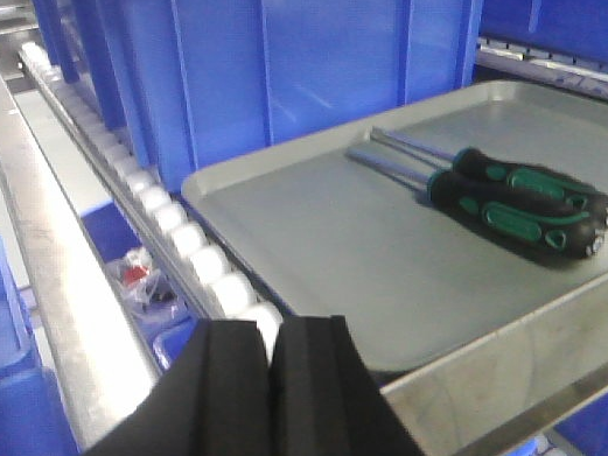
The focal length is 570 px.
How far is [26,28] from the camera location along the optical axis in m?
0.931

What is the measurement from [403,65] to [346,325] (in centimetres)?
40.9

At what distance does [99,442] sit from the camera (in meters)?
0.079

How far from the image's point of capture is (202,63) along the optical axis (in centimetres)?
39.8

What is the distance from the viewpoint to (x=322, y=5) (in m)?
0.425

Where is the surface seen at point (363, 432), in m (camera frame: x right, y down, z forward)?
(0.008, 0.029, 0.082)

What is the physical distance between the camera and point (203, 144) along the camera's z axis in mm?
428

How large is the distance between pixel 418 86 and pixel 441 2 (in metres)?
0.071

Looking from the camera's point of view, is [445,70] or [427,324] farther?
[445,70]

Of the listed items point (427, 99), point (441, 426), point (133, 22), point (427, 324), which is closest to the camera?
point (441, 426)

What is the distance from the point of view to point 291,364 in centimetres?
9.6

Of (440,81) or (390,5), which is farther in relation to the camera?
(440,81)

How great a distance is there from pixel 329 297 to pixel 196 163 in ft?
0.563

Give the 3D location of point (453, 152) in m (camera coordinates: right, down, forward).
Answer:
(0.115, -0.059, 0.451)

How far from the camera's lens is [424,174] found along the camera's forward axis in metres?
0.423

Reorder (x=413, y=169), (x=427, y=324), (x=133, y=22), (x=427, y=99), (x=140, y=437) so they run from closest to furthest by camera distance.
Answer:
1. (x=140, y=437)
2. (x=427, y=324)
3. (x=133, y=22)
4. (x=413, y=169)
5. (x=427, y=99)

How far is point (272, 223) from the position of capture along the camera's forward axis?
0.380 meters

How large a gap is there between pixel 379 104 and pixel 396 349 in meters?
0.279

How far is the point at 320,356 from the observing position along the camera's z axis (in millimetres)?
100

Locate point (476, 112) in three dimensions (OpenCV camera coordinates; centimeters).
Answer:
(15.2, -10.2, 51.5)

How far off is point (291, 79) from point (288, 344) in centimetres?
36.6

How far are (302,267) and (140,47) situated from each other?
0.182 m

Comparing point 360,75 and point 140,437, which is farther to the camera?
point 360,75
